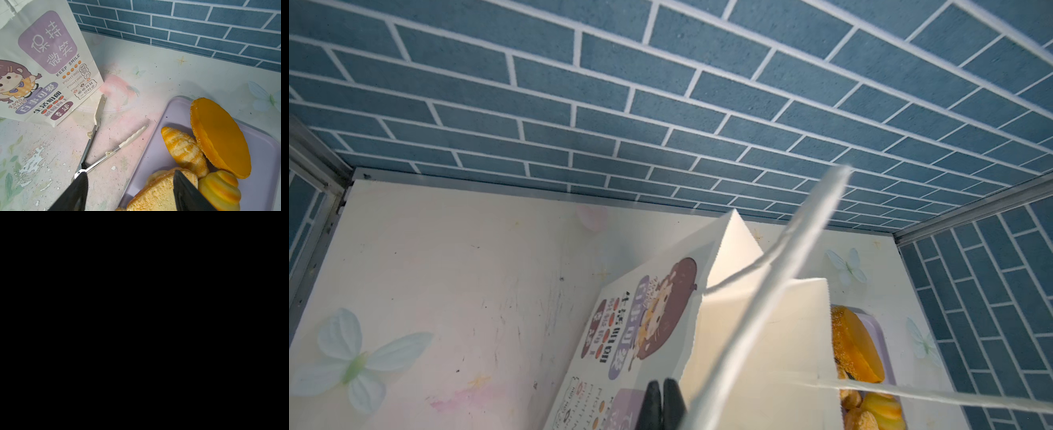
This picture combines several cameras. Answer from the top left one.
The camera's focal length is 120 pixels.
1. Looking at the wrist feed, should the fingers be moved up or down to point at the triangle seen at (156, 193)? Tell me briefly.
Down, in the camera frame.
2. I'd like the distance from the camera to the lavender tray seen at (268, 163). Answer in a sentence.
It's about 11 inches away.
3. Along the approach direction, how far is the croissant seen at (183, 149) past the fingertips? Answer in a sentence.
I'd say 6 inches.
